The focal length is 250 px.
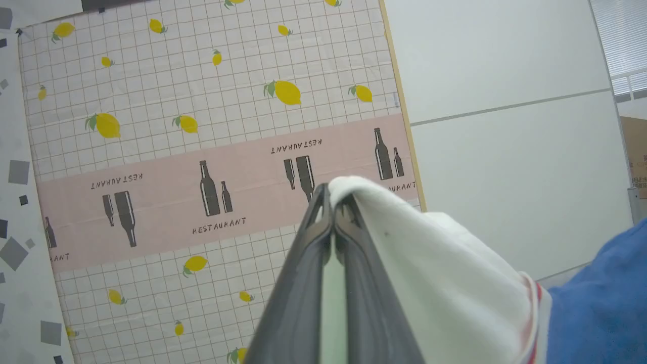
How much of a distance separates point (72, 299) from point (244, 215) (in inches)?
25.01

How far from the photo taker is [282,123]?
831 millimetres

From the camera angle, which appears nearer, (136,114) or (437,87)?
(136,114)

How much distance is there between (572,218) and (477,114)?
27.33 inches

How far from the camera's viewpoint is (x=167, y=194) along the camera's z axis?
79.6 cm

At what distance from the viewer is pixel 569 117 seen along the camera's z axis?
3.682 feet

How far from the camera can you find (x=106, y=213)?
2.549 feet

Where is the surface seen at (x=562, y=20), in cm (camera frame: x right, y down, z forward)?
(117.9, -74.7, 112.1)

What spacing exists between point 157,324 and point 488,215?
1357 millimetres

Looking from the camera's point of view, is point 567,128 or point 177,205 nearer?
point 177,205

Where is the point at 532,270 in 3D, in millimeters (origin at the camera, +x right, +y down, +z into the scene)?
(978, 447, 1093)

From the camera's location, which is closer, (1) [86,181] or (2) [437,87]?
(1) [86,181]

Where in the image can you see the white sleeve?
[429, 253]

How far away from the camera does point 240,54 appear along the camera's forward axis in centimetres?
81.7

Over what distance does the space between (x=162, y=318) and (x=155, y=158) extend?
53.1 centimetres

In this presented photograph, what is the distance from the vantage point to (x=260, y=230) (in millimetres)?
822

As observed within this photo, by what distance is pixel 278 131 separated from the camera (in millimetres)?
830

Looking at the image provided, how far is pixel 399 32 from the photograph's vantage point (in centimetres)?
105.2
